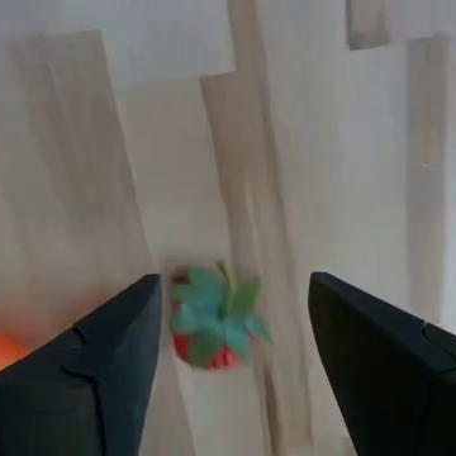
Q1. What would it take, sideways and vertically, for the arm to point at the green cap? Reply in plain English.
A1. Lining up the fingers on the green cap means moving them 0.009m left and 0.035m down.

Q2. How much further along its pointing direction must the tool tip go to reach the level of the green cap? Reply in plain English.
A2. The approach-axis offset between the TCP and the green cap is 0.040m.

